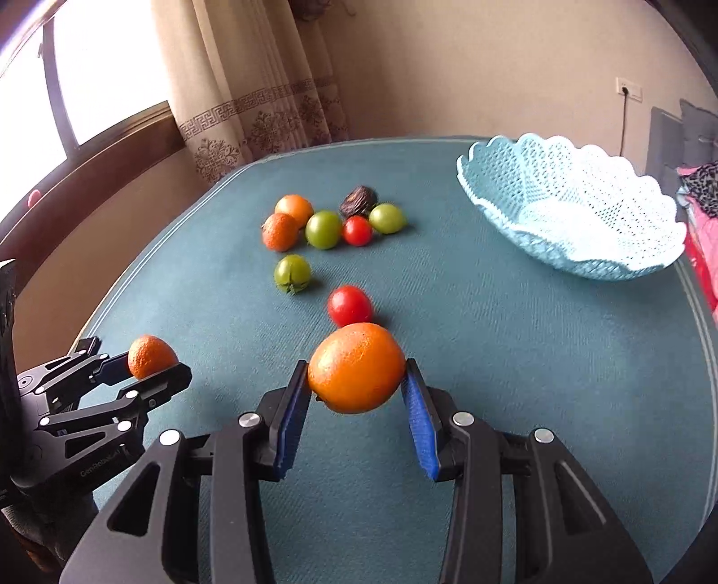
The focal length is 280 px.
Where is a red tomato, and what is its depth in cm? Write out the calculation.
Pixel: (348, 305)
Opposite edges: (327, 309), (370, 300)
Span in the image = √((370 - 327)² + (309 - 300)²) = 44 px
Physical span ≈ 2.8 cm
Depth = focal length × physical span / span in the image = 280 × 2.8 / 44 = 17.8 cm
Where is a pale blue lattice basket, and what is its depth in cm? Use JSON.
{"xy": [577, 210], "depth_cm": 20.5}
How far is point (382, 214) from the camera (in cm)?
23.6
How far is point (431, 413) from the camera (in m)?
0.08
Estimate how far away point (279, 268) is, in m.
0.21
